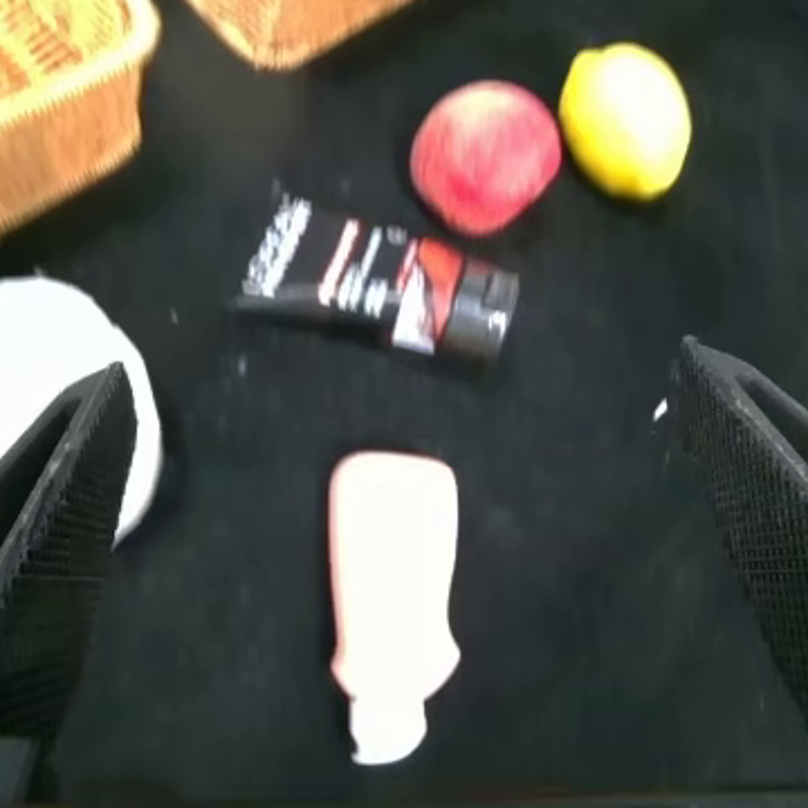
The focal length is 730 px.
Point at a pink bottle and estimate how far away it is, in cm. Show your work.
Position in the image: (391, 586)
Edges: (391, 454), (395, 759)
Apparent size = sqrt((395 - 391)**2 + (759 - 454)**2) = 305 px
Real size ~ 11.5 cm
Depth = focal length * real size / apparent size = 730 * 11.5 / 305 = 27.5 cm
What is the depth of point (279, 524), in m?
0.30
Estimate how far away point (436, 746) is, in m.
0.29
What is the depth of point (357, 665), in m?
0.27
